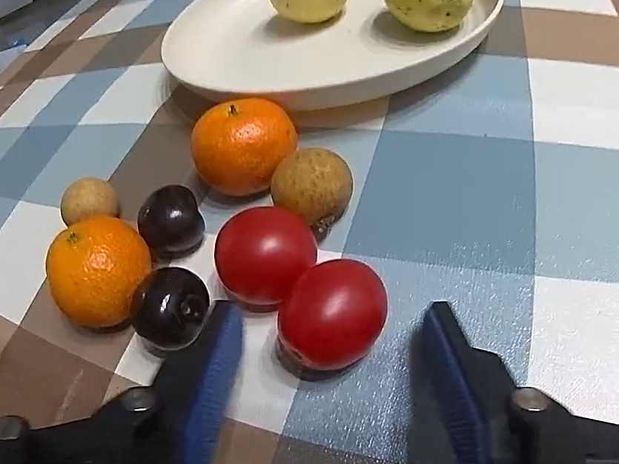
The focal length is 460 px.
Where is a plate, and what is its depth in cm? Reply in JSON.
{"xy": [227, 48], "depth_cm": 26.9}
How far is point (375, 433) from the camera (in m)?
0.113
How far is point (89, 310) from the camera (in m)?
0.132
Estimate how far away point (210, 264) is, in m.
0.163
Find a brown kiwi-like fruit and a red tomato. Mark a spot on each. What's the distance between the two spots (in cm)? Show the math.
Brown kiwi-like fruit: pixel (310, 181), depth ≈ 14.7 cm
Red tomato: pixel (335, 312), depth ≈ 11.2 cm
Difference in the image plane ≈ 3.5 cm
Depth difference = 14.7 − 11.2 = 3.5 cm
Total distance = √(difference in the image plane² + depth difference²) = √(3.5² + 3.5²) = 4.9 cm
